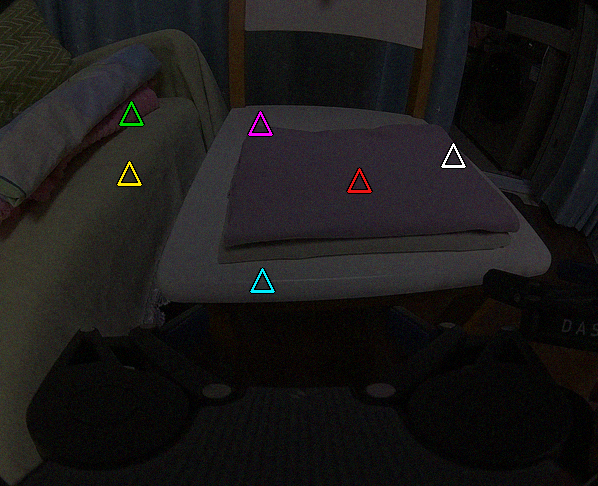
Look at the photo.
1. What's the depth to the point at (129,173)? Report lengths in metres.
~0.358 meters
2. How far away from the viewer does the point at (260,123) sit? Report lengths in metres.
~0.392 meters
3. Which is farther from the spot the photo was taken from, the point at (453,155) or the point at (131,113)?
the point at (131,113)
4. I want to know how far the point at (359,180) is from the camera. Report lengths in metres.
~0.240 meters
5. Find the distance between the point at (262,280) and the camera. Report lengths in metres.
~0.194 meters
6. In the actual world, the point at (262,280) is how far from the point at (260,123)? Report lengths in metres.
~0.290 meters
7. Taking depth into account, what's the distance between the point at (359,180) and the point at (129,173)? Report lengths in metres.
~0.339 meters
